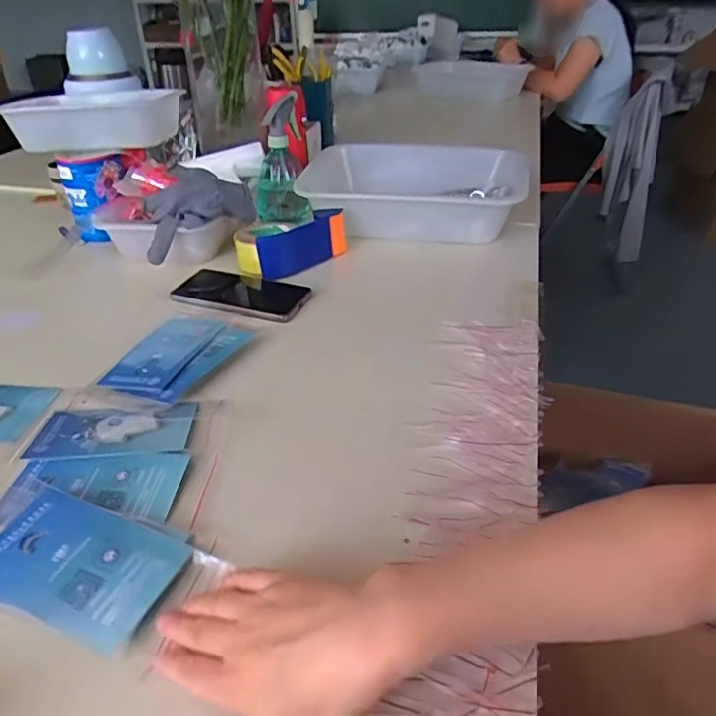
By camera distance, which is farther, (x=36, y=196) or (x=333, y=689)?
(x=36, y=196)

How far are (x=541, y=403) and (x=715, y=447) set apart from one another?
0.862m

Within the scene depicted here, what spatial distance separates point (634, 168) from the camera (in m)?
2.066

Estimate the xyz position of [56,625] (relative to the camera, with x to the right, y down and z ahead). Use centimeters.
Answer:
(-18.6, 16.5, 35.4)

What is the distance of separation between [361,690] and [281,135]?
79.3 cm

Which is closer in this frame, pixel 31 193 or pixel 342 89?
pixel 31 193

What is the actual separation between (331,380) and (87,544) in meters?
0.271

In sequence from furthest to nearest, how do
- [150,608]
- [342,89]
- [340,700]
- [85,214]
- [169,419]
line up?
[342,89] > [85,214] > [169,419] > [150,608] > [340,700]

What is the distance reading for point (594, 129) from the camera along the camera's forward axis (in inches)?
85.47

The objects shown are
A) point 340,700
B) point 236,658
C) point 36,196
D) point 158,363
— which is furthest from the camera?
point 36,196

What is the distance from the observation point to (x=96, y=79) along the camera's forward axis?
99.9 centimetres

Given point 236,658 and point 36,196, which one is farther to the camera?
point 36,196

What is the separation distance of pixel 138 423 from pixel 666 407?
102.4 centimetres

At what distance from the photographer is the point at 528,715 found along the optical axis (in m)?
0.317

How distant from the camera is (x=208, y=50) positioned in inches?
37.04

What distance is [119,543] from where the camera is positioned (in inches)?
15.72

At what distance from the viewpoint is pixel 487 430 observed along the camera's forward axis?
1.635ft

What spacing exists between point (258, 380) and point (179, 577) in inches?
9.31

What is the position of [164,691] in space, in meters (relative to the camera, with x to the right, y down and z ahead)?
(-0.110, 0.189, 0.325)

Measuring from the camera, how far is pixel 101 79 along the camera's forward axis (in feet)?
3.275

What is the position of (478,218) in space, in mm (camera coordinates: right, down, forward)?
(171, -198, 818)

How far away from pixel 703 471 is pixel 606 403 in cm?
29.1

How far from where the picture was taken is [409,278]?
917 millimetres
